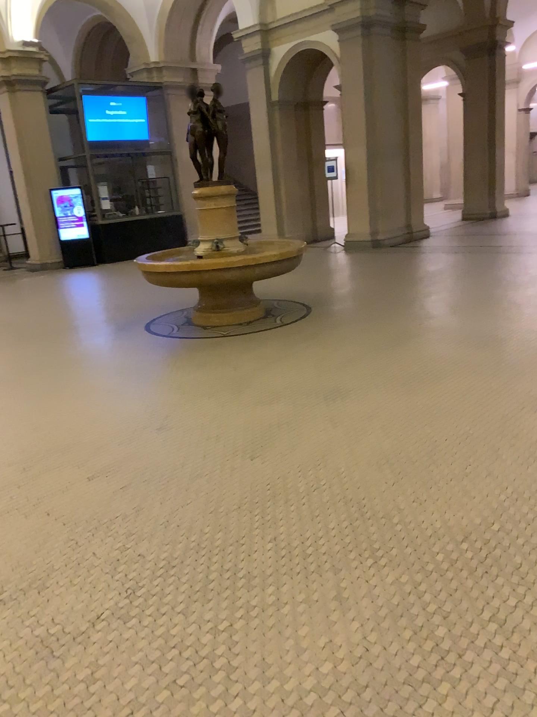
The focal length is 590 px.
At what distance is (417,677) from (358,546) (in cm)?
68

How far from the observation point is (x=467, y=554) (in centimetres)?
230

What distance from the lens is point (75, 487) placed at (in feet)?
10.4

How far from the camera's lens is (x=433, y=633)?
1.93m

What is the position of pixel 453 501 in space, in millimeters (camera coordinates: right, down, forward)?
(837, 678, 2676)

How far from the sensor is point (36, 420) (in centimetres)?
423

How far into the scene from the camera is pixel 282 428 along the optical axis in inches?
145

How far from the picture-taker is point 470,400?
3.82 m

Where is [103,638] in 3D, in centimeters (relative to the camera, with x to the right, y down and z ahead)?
(-57, 99, 205)

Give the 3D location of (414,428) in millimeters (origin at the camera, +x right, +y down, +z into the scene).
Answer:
(863, 458, 3496)

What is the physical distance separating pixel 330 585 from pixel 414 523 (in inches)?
21.0

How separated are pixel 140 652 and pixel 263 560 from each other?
23.8 inches

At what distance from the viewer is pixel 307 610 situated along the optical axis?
82.0 inches

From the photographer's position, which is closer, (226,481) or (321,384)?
(226,481)

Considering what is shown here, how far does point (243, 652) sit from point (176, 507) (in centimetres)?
103

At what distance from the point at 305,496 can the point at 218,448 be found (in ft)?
2.61

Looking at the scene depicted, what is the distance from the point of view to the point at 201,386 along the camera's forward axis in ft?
15.0

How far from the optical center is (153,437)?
374 cm

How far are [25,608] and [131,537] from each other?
0.52m
